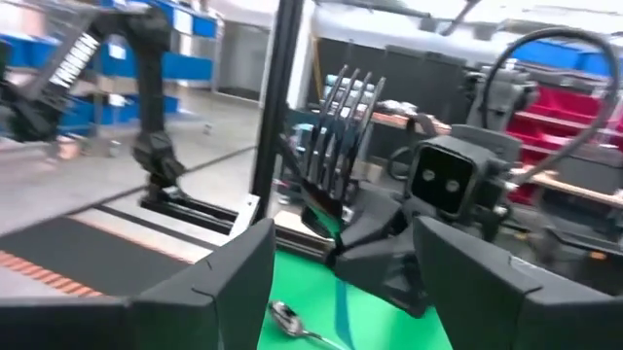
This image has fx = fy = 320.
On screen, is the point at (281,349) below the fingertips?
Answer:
yes
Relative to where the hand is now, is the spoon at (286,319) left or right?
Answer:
left
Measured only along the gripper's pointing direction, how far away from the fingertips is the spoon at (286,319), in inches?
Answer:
9.5
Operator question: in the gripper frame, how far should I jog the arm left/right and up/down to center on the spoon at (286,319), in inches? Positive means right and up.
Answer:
-1.9, -11.1
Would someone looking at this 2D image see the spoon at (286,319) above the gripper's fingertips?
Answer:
no
